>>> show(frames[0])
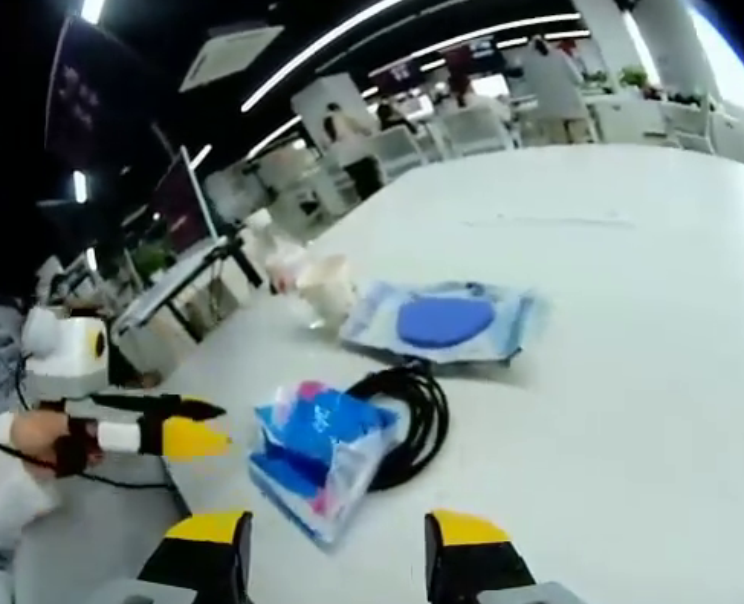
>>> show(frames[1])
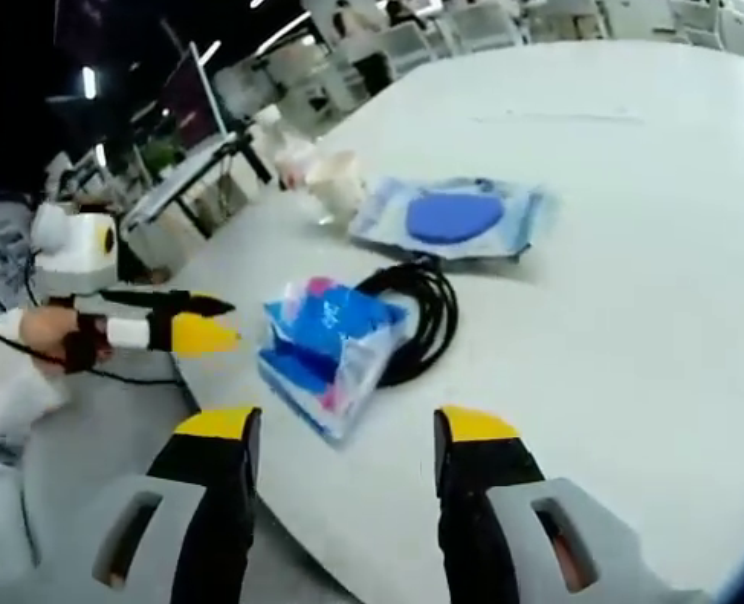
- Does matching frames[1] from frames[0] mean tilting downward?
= yes
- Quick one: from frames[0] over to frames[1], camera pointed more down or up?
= down
